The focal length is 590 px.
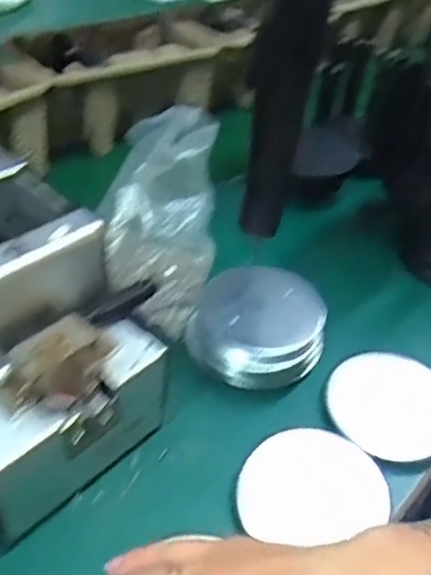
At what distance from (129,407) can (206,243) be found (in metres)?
0.201

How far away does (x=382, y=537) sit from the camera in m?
0.289

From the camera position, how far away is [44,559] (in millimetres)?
357

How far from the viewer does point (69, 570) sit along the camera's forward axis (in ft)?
1.165

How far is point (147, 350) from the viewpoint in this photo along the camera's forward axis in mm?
370

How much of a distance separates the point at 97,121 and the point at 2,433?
1.438 feet

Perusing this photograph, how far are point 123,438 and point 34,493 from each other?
0.060 metres

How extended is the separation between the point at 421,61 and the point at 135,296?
1.054 feet

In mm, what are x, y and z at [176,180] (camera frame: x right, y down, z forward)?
(-37, -101, 556)

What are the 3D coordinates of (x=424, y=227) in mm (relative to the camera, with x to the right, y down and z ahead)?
(199, -57, 547)

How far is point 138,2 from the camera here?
1.121 metres

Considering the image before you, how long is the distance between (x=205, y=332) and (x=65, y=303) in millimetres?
113

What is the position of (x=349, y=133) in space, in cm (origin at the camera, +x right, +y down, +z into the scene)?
(16.6, -19.2, 71.8)

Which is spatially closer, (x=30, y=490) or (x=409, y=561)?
(x=409, y=561)

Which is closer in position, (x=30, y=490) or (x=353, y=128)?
(x=30, y=490)

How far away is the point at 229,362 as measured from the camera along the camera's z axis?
0.429 meters

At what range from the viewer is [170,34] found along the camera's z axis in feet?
2.457

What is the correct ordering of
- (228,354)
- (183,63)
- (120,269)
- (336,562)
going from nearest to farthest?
(336,562) < (228,354) < (120,269) < (183,63)

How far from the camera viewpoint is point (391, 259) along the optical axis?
0.558m

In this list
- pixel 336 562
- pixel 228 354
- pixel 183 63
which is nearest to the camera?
pixel 336 562

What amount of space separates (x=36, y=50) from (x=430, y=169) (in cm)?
45.7

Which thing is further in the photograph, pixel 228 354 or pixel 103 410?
pixel 228 354

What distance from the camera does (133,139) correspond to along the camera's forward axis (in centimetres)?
61.1
